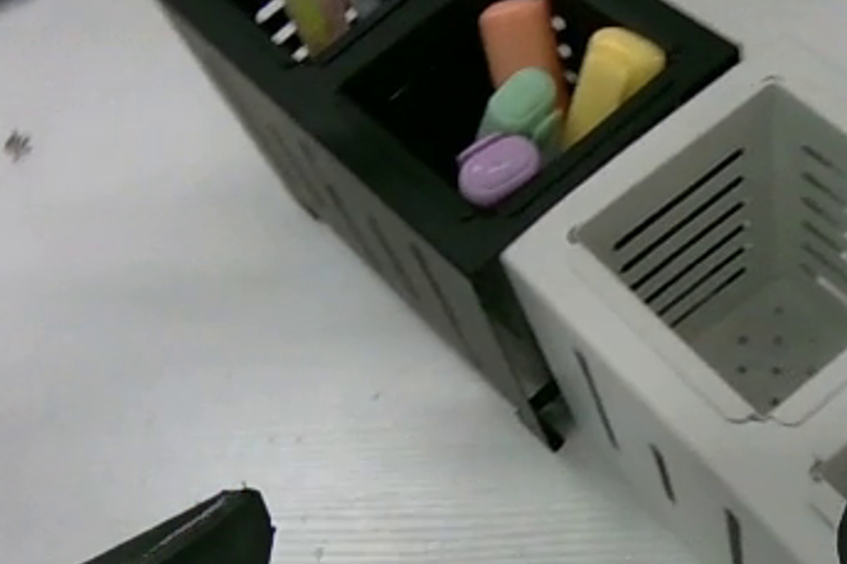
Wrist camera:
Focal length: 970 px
### Hey, is the black organizer at x=382, y=208 within 30cm of your fingertips right now?
yes

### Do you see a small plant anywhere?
no

### Is a white organizer in the frame?
yes

